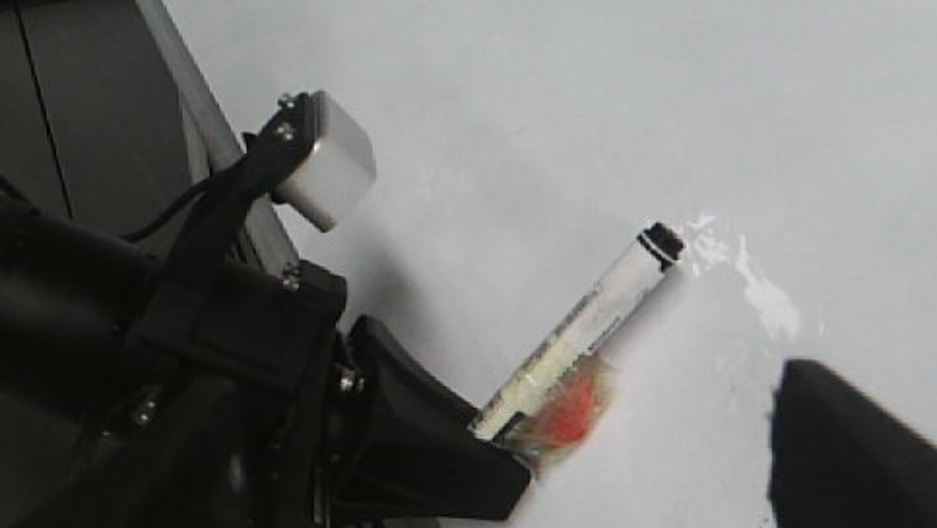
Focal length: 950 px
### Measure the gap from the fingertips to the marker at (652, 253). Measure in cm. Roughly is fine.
Around 21 cm, I'd say.

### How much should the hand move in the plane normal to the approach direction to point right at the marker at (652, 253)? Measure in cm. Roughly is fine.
Go 5 cm to the right and 7 cm down.

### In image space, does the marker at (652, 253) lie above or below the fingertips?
In the photo, the marker at (652, 253) is above the fingertips.

